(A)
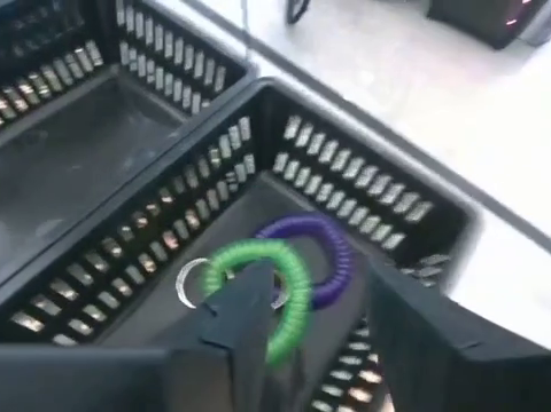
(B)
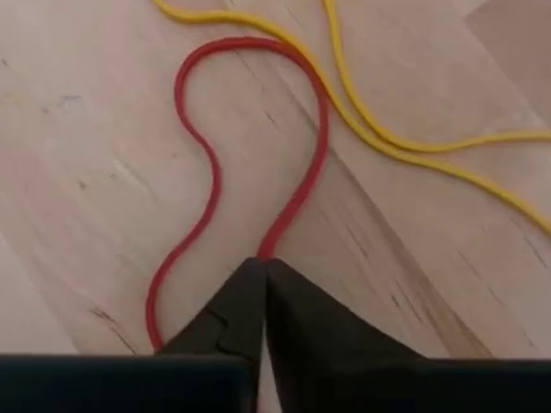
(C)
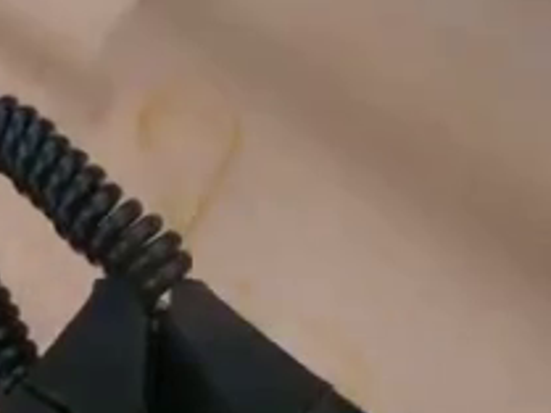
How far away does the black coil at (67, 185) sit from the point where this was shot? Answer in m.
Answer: 0.111 m
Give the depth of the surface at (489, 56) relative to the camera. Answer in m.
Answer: 0.310 m
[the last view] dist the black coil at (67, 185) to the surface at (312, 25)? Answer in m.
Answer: 0.231 m
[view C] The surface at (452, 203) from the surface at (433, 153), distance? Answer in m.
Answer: 0.018 m
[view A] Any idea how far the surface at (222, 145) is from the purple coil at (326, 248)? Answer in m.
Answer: 0.072 m
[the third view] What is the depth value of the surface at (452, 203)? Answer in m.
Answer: 0.298 m
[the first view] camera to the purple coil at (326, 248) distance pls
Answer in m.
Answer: 0.186 m
